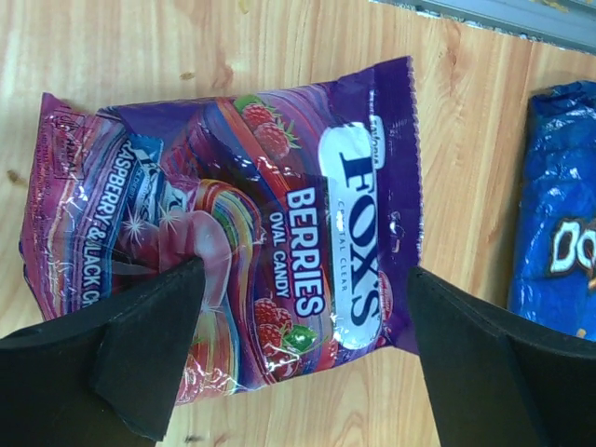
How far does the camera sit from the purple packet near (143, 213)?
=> 11.7 centimeters
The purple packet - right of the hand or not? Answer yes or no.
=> No
